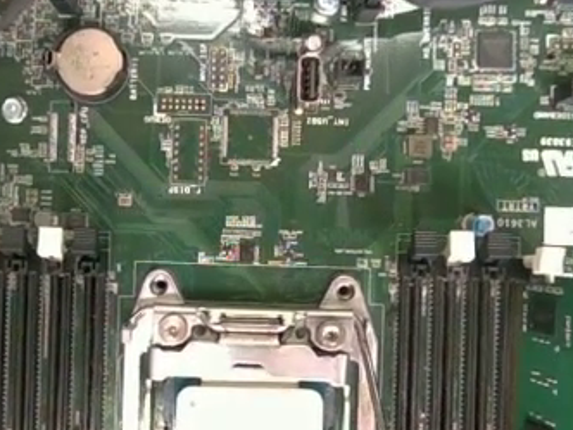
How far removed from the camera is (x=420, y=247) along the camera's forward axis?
195 millimetres

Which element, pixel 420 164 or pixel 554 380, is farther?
pixel 420 164

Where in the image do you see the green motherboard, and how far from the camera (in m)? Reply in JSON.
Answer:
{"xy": [244, 206], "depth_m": 0.207}

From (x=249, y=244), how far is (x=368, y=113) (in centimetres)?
5.4

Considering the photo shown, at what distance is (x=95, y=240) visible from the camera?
191mm

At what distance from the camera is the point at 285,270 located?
207 millimetres

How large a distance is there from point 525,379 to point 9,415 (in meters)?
0.151

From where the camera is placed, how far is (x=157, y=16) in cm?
20.7

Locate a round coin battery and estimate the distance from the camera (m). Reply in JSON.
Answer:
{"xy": [90, 63], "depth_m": 0.199}

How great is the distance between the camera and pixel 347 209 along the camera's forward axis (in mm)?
209

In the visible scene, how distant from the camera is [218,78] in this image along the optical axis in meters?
0.208

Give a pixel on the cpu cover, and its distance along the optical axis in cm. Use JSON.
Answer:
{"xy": [235, 330], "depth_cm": 20.0}

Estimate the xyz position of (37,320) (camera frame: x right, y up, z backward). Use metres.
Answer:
(-0.075, -0.032, -0.199)

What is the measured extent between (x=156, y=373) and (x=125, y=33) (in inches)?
4.05

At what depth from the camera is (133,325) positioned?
0.654ft

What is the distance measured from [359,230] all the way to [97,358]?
8.7 cm

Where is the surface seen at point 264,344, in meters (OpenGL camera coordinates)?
(-0.007, -0.038, -0.200)

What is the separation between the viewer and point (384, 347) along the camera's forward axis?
0.208 meters
